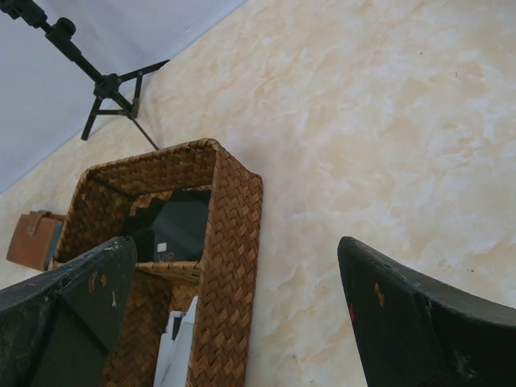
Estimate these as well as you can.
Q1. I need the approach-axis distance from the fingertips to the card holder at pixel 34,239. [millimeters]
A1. 184 mm.

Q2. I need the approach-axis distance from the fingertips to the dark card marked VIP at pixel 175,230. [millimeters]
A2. 127 mm.

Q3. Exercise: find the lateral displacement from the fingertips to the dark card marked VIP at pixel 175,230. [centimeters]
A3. 6.6 cm left.

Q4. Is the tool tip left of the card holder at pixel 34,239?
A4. No.

